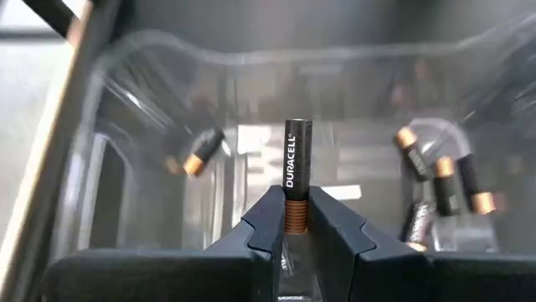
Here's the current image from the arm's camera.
[request] What's the distance between the dark copper-ended battery seen at <211, 137> and the copper-and-black battery seen at <298, 127>?
A: 28 cm
B: 14 cm
C: 6 cm
D: 3 cm
[reply] B
[request] Need the copper-and-black battery seen at <298, 127>'s length.
A: 2 cm
B: 1 cm
C: 4 cm
D: 3 cm
[reply] C
[request] What depth would a depth sensor at the camera report for the copper-and-black battery seen at <298, 127>?
A: 10 cm
B: 5 cm
[reply] A
